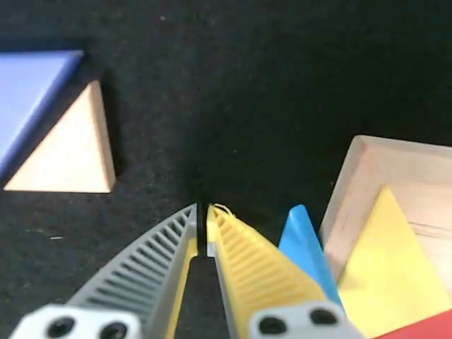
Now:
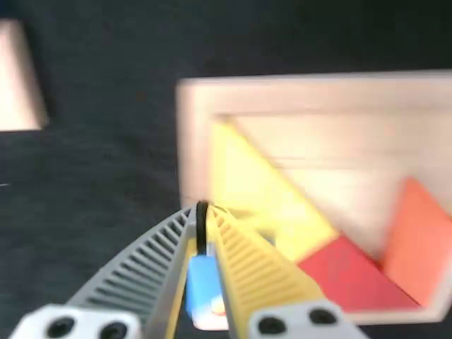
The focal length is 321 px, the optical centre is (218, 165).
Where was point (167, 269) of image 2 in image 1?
on the gripper
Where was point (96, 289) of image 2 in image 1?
on the gripper
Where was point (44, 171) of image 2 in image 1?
[99, 230]
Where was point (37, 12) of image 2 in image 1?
[129, 76]
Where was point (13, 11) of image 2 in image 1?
[100, 72]
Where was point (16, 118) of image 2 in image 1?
[86, 182]
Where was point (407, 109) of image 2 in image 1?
out of view
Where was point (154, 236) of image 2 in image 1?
on the gripper
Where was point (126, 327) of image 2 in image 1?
on the gripper
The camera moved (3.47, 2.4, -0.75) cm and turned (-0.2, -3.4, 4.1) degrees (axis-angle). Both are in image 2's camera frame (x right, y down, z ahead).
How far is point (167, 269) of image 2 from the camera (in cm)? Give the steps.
Same point in image 1: it moves with the camera, so can't triangulate
Depth ≈ 9.1 cm
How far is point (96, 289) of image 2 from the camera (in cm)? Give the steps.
Same point in image 1: it moves with the camera, so can't triangulate
Depth ≈ 8.3 cm
